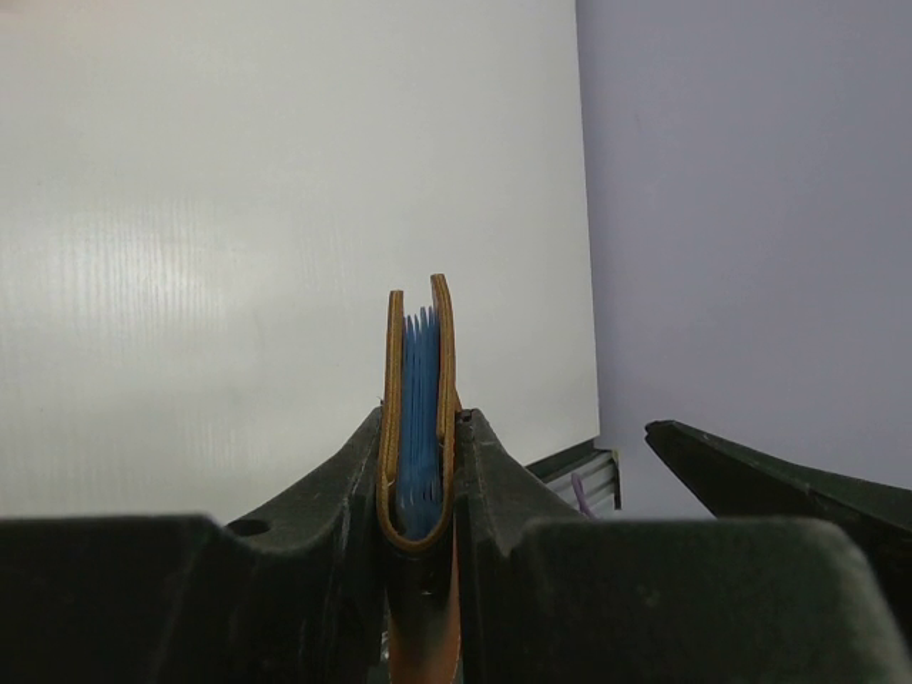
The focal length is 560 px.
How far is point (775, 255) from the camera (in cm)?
69.6
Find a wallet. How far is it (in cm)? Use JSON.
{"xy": [416, 459], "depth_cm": 10.5}
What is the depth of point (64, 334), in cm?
30.7
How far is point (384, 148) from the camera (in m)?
0.503
